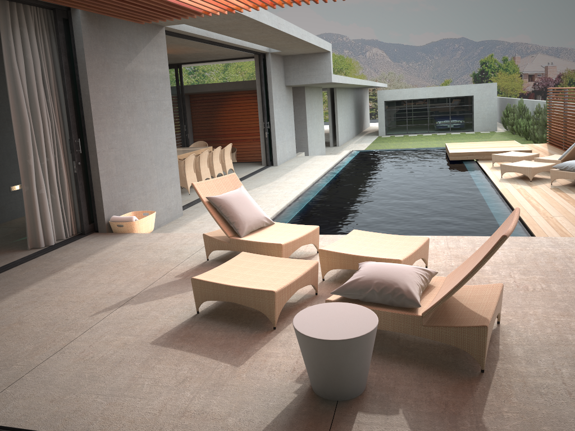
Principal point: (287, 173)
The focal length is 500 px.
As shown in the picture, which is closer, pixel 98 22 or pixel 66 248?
pixel 66 248

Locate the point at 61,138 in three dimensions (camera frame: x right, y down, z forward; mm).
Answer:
(-2923, -453, 6417)

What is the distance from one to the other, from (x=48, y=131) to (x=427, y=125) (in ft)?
87.0

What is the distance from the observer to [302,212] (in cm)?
849

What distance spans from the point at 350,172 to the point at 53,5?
819 centimetres

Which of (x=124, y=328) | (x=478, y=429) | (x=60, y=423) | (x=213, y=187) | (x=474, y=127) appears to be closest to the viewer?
(x=478, y=429)

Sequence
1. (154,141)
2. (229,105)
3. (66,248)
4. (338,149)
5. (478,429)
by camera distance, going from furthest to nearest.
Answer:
(338,149) > (229,105) > (154,141) > (66,248) > (478,429)

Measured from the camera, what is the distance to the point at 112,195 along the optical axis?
22.5 ft

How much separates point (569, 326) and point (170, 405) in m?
2.60

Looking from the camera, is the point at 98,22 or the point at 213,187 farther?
the point at 98,22

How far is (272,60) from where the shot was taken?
47.0 ft

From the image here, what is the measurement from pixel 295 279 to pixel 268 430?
4.54ft

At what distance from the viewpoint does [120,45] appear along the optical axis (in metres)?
7.11

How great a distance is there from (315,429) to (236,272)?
5.61 feet

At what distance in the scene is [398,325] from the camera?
3055mm

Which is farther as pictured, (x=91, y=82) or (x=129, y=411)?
(x=91, y=82)

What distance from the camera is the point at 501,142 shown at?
48.6 ft

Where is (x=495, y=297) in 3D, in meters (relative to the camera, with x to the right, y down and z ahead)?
(1.34, 0.80, 3.19)

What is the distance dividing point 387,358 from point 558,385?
93cm

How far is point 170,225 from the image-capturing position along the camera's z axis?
8.13 meters

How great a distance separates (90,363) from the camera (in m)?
3.24

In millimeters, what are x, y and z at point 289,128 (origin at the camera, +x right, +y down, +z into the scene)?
(63, -1472, 15994)

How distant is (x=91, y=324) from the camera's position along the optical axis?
3848 mm
